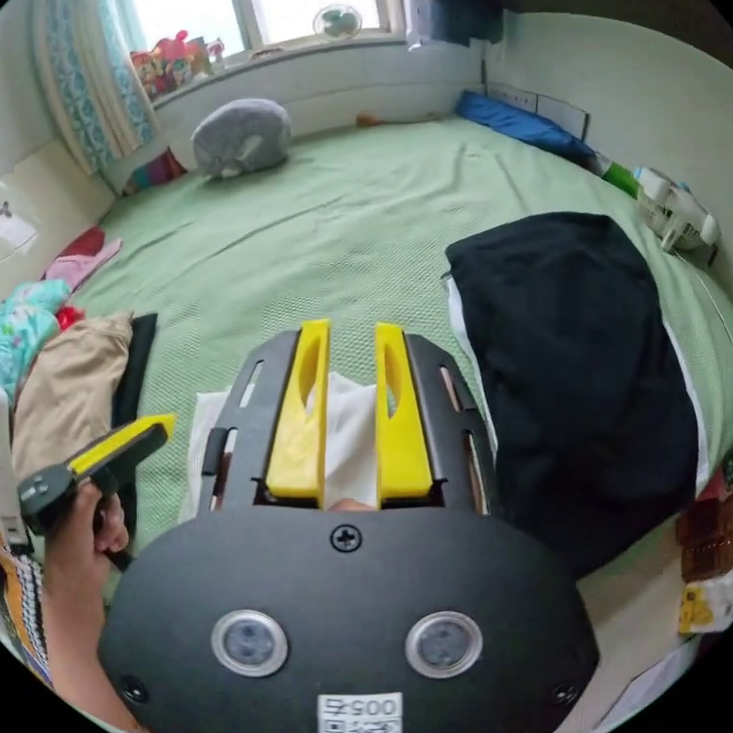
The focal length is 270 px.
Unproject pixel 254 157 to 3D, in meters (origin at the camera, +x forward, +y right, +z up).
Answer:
(0.834, -0.461, 0.841)

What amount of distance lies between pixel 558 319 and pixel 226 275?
0.593 meters

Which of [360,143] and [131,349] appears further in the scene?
[360,143]

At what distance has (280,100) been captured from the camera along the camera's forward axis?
92.8cm

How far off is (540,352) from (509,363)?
0.115 feet

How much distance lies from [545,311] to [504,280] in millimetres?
64

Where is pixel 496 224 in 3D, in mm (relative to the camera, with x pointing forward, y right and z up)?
(483, 279, 293)

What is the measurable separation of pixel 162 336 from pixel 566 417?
0.642m

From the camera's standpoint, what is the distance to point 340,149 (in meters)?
0.887

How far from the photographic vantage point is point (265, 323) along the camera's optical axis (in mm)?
431

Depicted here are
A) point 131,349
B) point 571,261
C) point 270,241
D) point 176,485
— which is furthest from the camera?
point 270,241

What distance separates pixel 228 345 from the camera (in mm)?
418

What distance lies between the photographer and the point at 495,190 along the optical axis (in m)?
0.565

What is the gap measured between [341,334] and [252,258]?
0.306 m

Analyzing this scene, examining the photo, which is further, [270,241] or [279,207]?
[279,207]

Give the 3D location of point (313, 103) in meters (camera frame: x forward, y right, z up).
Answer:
(0.981, -0.272, 1.376)

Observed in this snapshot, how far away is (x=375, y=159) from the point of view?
0.766 m

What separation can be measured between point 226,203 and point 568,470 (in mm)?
1085

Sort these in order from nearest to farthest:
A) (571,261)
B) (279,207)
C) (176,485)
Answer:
(571,261)
(176,485)
(279,207)

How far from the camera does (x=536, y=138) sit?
2.330 feet

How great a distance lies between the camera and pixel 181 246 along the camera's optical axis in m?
0.621

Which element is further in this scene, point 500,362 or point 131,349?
point 131,349

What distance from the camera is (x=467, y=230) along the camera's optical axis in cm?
47.5
